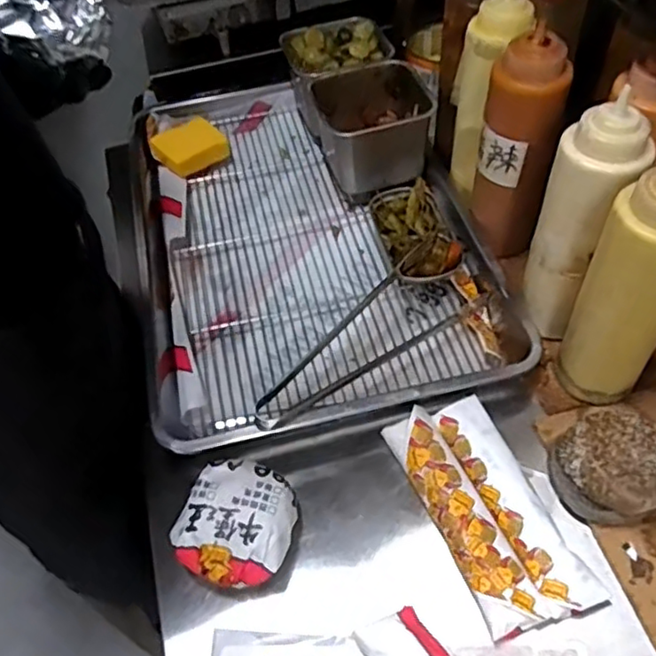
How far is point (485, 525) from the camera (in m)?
0.552
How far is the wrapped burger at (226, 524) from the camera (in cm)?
55.4
